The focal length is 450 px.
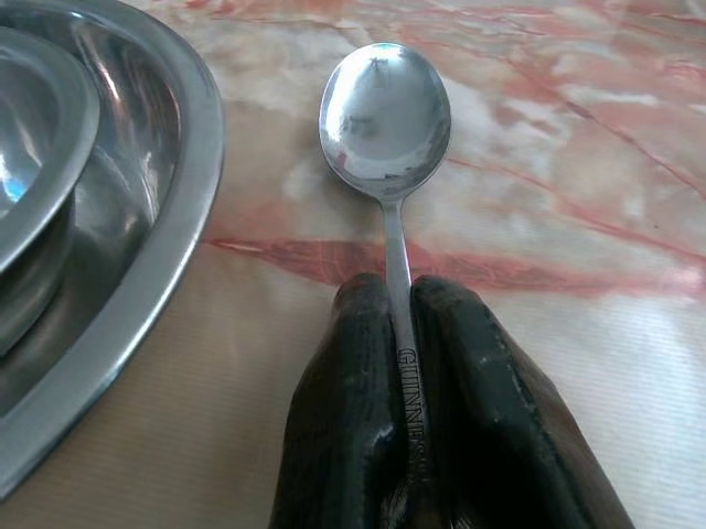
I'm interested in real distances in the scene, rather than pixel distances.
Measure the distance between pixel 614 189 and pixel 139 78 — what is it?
14.2 centimetres

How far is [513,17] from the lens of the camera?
0.220m

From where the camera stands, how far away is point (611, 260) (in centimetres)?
12.5

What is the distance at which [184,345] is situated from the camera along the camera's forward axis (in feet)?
0.348

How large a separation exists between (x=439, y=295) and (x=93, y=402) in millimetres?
61

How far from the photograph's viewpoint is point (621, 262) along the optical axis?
0.124 meters

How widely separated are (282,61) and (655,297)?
0.162 meters

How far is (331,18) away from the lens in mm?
216

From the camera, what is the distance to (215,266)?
121mm

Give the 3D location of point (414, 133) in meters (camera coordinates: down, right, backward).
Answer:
(-0.040, 0.019, -0.143)

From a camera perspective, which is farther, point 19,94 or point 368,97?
point 368,97

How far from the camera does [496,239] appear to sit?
0.421ft

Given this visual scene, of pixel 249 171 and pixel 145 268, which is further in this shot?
pixel 249 171

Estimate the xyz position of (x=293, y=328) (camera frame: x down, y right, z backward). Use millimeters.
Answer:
(17, -14, -109)

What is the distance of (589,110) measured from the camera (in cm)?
17.0

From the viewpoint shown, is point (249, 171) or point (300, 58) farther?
point (300, 58)

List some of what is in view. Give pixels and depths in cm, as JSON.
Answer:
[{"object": "steel spoon", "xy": [385, 116], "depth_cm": 14.3}, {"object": "steel plate", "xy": [178, 177], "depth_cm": 7.8}]

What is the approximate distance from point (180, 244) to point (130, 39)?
67mm
